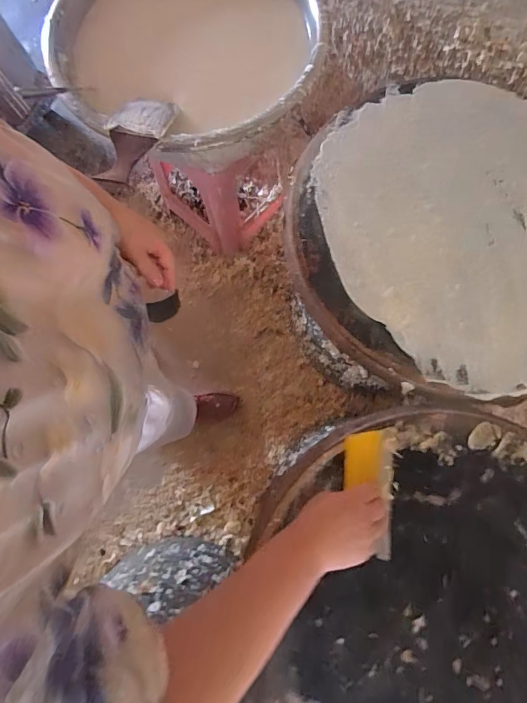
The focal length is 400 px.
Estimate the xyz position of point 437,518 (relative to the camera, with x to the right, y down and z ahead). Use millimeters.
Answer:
(245, 229, 586)

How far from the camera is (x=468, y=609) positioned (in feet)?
1.87

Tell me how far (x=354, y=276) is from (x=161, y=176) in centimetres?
101.6

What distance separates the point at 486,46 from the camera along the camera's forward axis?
2.649 feet

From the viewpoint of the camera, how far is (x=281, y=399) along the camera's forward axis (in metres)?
1.33

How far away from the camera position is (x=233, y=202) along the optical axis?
43.76 inches

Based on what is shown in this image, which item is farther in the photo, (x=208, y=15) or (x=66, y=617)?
(x=208, y=15)

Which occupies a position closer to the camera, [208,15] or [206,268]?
[208,15]

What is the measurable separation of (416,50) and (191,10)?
59.3 cm

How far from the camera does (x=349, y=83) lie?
1.22 m

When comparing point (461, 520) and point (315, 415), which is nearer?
point (461, 520)

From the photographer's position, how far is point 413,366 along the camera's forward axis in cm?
62.5

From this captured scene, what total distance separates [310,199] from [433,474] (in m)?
0.48

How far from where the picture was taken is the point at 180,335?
53.04 inches

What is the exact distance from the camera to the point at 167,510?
1.28 m

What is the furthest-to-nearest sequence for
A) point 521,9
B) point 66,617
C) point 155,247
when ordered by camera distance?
1. point 521,9
2. point 155,247
3. point 66,617

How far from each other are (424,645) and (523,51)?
1.09 m

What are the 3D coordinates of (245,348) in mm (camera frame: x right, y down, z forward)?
(-57, -20, 1354)

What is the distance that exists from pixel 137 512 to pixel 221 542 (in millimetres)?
265

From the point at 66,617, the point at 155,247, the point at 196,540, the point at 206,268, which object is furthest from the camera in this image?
the point at 206,268

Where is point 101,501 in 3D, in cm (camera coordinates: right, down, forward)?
(-12.2, 11.0, 32.6)

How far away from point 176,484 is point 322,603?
79.8 cm

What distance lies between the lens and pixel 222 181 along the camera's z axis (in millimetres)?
1073
